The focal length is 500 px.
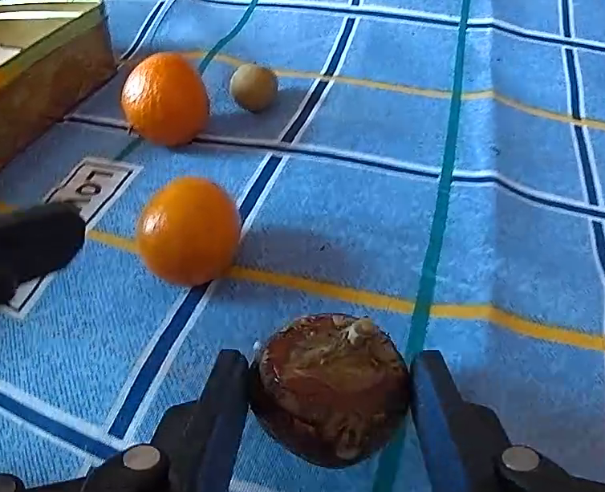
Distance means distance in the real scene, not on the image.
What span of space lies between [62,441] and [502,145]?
9.00 inches

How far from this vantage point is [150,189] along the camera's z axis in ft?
0.705

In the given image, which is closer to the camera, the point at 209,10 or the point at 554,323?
the point at 554,323

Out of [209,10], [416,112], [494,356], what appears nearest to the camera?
[494,356]

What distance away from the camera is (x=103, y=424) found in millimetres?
136

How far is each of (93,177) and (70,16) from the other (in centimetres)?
15.9

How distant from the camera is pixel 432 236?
192 mm

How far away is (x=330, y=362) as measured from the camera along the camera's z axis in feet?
0.367

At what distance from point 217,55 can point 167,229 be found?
183 millimetres

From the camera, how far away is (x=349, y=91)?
273 millimetres

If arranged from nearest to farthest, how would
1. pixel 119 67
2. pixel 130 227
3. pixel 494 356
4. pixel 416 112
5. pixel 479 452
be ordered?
1. pixel 479 452
2. pixel 494 356
3. pixel 130 227
4. pixel 416 112
5. pixel 119 67

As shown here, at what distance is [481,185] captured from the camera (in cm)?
20.9

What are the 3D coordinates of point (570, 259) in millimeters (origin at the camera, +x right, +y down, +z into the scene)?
(111, 6, 182)

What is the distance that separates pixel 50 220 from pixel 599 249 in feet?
0.674

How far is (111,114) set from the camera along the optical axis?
264mm

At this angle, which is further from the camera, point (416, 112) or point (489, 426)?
point (416, 112)

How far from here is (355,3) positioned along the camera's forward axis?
323 mm

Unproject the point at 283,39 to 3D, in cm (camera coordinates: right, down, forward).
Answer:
(-1.4, -14.0, 31.6)

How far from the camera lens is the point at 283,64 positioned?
0.974ft

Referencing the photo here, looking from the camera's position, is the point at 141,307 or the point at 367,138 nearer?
the point at 141,307

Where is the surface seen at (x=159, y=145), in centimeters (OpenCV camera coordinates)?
(-7.3, -5.1, 24.0)

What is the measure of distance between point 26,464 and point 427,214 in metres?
0.176

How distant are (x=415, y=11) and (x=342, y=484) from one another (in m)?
0.305
